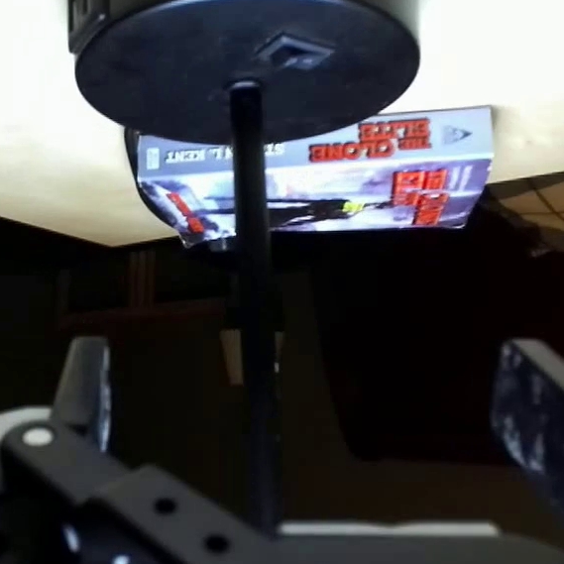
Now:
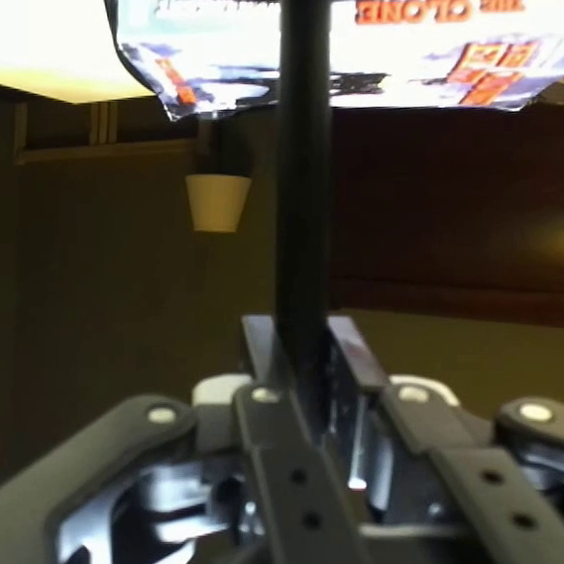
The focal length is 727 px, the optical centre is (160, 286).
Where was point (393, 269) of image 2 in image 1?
[428, 417]
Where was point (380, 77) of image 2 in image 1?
[341, 203]
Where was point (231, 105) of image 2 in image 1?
[232, 232]
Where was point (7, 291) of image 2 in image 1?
hidden
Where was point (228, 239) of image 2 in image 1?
hidden
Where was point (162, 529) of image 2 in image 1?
moved
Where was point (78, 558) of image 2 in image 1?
on the gripper
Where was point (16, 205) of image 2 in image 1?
[57, 365]
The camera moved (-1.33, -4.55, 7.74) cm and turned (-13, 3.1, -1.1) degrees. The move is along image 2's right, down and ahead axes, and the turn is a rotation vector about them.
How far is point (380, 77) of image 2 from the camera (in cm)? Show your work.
Same point in image 1: (341, 203)
Lens distortion: small
Without the rotation = (341, 203) rotated by (13, -3.1, 1.1) degrees = (311, 34)
Disparity in x = 311 - 380 = -69 px
Pixels from centre = 311 - 160 = 151 px
Depth = (focal length * move right - pixels from centre * move ahead) / disparity = (727 * (-1.33) - 151 * 7.74) / (-69) = (-966.91 - 1168.74) / (-69) = -2135.65 / (-69) = 31.0 cm
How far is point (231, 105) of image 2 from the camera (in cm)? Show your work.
Same point in image 1: (232, 232)
Lens distortion: small
Without the rotation = (232, 232) rotated by (13, -3.1, 1.1) degrees = (197, 62)
Disparity in y = 62 - 105 = -43 px
Pixels from centre = 62 - 286 = -224 px
Depth = (focal length * move down - pixels from centre * move ahead) / disparity = (727 * (-4.55) - (-224) * 7.74) / (-43) = (-3307.85 - (-1733.76)) / (-43) = -1574.09 / (-43) = 36.6 cm
